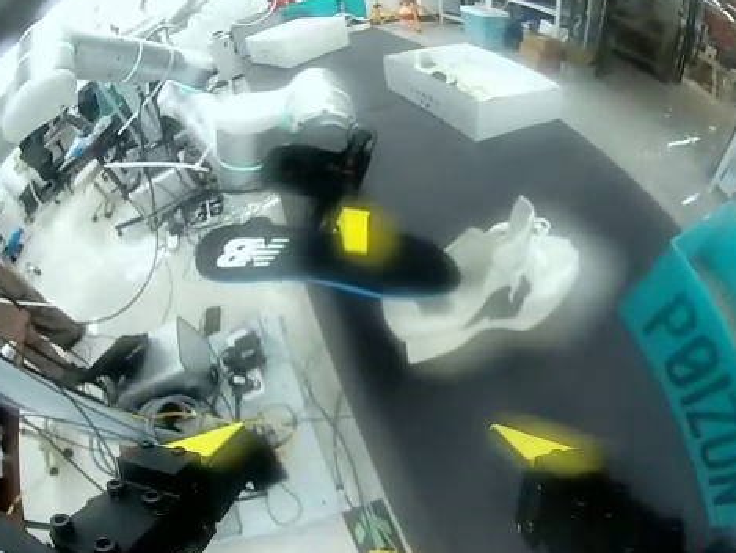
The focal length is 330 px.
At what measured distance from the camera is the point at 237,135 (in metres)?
0.404

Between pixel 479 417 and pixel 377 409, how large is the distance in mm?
122

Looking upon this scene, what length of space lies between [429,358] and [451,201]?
0.915ft

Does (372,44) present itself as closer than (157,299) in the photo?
Yes

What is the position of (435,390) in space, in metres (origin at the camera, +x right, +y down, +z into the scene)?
(0.081, 0.135, 0.372)

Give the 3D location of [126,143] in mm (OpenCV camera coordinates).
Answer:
(-2527, -1469, 2609)

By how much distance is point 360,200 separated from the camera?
12.48 inches

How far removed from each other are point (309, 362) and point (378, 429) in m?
0.866

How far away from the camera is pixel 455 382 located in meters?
0.374

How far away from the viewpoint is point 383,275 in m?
0.294

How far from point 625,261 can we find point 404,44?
3.823 feet

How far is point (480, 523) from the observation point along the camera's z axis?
0.900 feet

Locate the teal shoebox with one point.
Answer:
(721, 384)

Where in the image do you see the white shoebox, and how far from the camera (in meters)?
[485,87], 0.604 meters

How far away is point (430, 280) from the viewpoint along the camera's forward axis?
317 millimetres

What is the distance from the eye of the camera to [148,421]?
2.616 ft

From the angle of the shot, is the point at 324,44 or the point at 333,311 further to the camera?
the point at 324,44

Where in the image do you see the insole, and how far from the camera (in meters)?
(273, 253), 0.264 meters

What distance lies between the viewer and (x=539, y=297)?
1.202 ft

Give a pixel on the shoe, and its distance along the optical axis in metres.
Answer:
(509,283), 0.342 metres

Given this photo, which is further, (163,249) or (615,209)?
(163,249)
